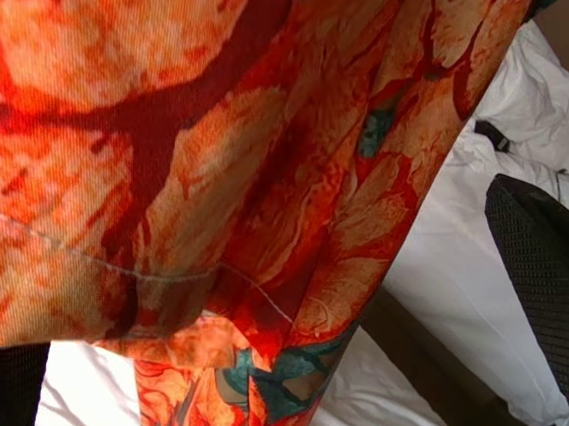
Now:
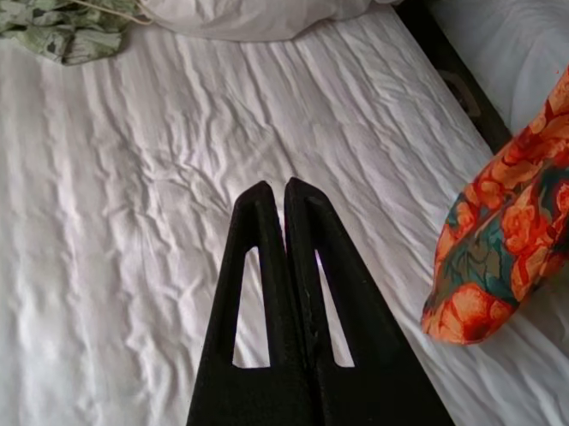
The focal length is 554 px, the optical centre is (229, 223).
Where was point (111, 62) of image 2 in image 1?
out of view
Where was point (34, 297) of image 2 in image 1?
out of view
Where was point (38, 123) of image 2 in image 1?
out of view
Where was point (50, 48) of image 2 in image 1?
out of view
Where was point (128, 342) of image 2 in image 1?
out of view
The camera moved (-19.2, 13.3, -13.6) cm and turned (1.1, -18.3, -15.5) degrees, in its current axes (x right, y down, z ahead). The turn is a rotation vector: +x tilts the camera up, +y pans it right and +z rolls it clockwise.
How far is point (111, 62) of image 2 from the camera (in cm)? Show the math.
Same point in image 1: out of view, so can't triangulate
Depth ~ 95.0 cm
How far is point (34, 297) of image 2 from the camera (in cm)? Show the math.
Same point in image 1: out of view, so can't triangulate
Depth ~ 64.3 cm
